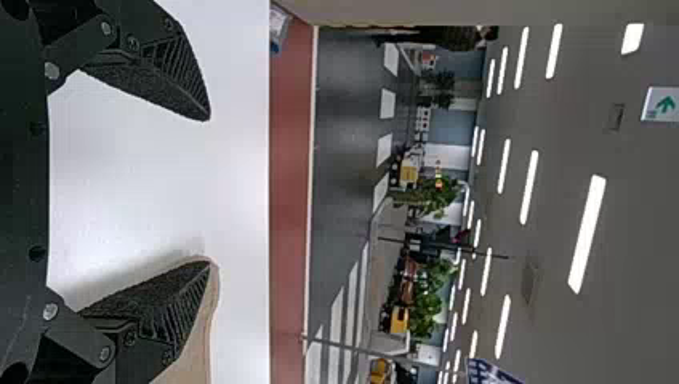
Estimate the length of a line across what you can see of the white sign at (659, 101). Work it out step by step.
True size ≈ 22.5 cm
Opposite edges: (659, 87), (659, 120)
Size in the image = 120 - 87 = 33 px
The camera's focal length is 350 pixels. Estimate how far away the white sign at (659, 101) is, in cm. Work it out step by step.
Distance from the camera = focal length · true size / size in the image = 350 · 22.5 / 33 = 238.6 cm
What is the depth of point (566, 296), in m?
3.950
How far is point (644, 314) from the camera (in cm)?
256.0
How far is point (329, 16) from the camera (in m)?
2.370
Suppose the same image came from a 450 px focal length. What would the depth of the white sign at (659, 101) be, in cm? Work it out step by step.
Distance from the camera = focal length · true size / size in the image = 450 · 22.5 / 33 = 306.8 cm
